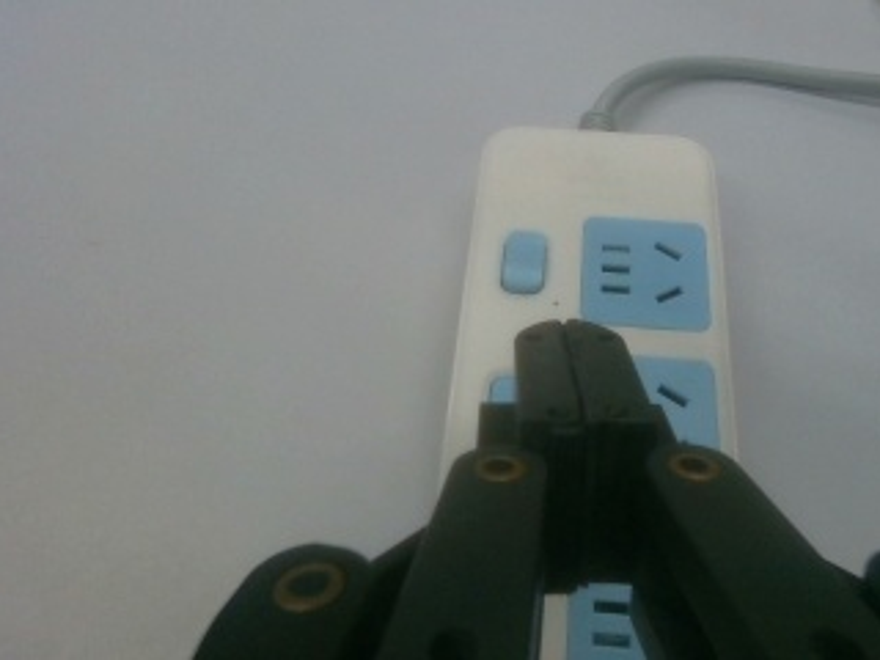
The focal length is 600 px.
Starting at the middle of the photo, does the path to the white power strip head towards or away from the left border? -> away from
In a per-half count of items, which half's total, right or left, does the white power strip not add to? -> left
